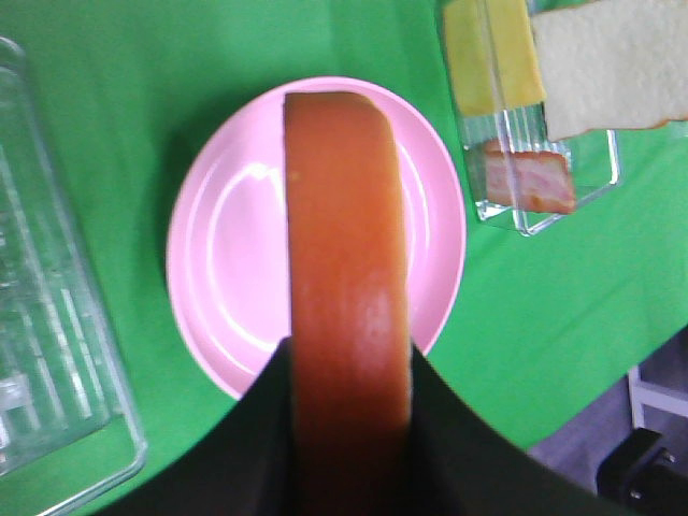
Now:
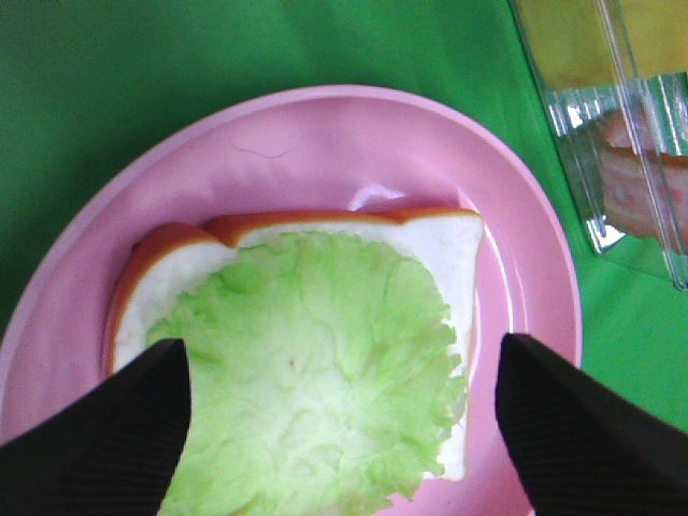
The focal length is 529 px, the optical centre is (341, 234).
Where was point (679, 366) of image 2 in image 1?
[527, 313]
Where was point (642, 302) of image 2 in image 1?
[506, 262]
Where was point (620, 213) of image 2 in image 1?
[494, 192]
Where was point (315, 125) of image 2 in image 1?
hidden
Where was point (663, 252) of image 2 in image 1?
[513, 210]
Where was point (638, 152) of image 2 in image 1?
[503, 150]
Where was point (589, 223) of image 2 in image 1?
[478, 203]
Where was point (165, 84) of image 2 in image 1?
[269, 62]
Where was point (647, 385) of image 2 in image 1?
[506, 319]
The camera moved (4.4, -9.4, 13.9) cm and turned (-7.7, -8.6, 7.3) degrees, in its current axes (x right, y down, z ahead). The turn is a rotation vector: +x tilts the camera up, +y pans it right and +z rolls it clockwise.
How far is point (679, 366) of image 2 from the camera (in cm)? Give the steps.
Same point in image 1: (527, 313)
Lens distortion: small
With the camera's turn undone = (527, 313) rotated by (7.7, 8.6, -7.3) degrees = (624, 213)
Parallax in y = 213 − 366 = -153 px
Pixels from centre = 213 − 234 = -21 px
Depth = (focal length × move down − pixels from centre × move ahead) / parallax = (529 × (-9.4) − (-21) × 13.9) / (-153) = (-4972.6 − (-291.9)) / (-153) = -4680.7 / (-153) = 30.6 cm
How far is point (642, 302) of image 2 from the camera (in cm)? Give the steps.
Same point in image 1: (506, 262)
Lens distortion: small
With the camera's turn undone = (506, 262) rotated by (7.7, 8.6, -7.3) degrees = (597, 162)
Parallax in y = 162 − 302 = -140 px
Pixels from centre = 162 − 234 = -72 px
Depth = (focal length × move down − pixels from centre × move ahead) / parallax = (529 × (-9.4) − (-72) × 13.9) / (-140) = (-4972.6 − (-1000.8)) / (-140) = -3971.8 / (-140) = 28.4 cm
